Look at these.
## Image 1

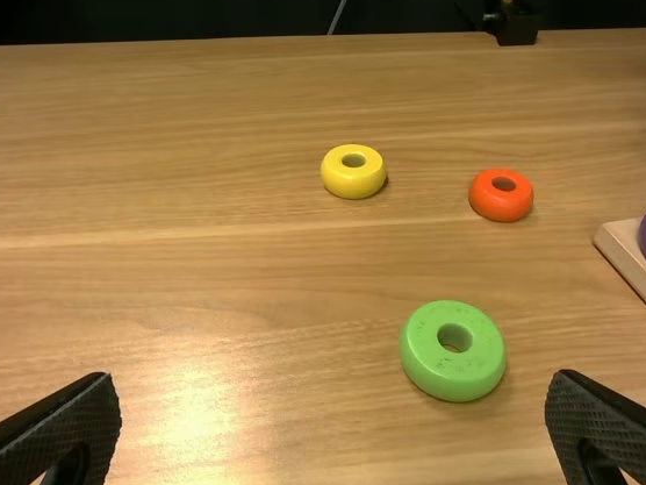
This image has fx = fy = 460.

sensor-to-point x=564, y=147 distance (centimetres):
38.2
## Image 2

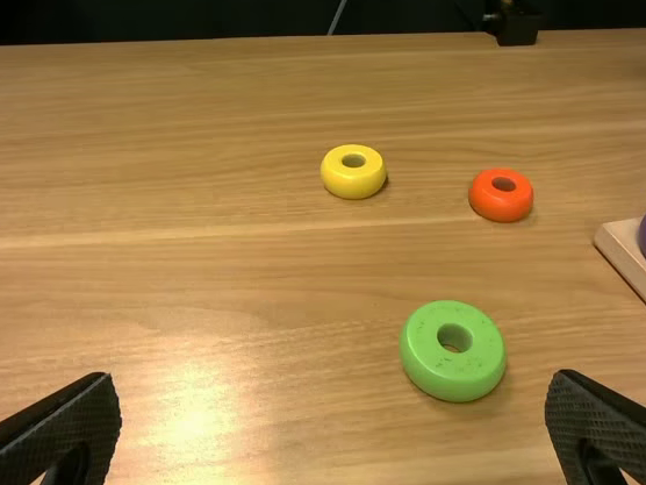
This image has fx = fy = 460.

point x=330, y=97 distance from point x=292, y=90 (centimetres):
4.1
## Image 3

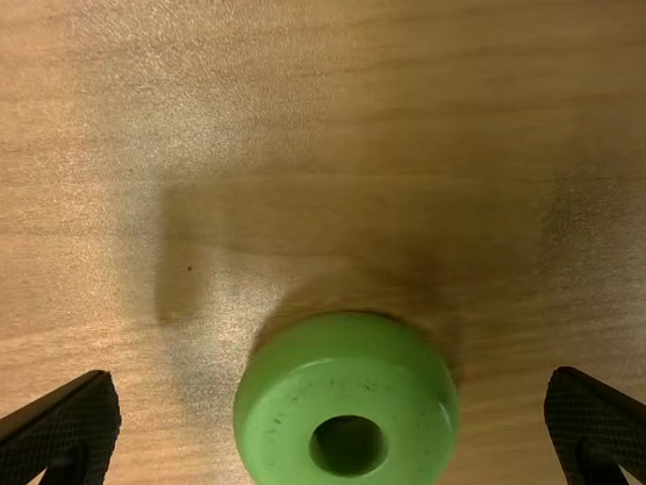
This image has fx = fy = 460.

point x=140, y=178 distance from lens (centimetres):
9.9
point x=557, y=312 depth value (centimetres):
11.1
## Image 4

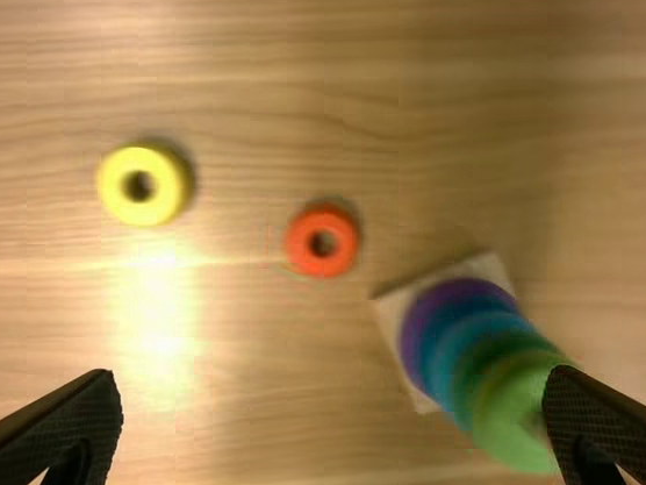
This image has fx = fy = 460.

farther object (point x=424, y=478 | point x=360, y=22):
point x=424, y=478
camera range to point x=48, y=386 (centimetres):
28.7
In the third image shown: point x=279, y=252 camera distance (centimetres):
10.5
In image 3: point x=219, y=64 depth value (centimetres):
9.0
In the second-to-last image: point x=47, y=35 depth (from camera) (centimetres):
8.8
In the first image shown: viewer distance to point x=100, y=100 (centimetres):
44.7
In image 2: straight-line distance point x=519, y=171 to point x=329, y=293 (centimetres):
19.6
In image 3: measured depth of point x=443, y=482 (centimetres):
13.1
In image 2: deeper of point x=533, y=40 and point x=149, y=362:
point x=533, y=40
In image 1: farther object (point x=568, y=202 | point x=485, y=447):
point x=568, y=202
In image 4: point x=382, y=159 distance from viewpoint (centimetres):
27.7
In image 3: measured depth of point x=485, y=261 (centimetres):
10.6
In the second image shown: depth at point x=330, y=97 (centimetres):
44.9
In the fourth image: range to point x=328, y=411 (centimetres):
30.6
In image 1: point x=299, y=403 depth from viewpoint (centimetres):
22.1
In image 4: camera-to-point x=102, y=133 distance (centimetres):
26.1
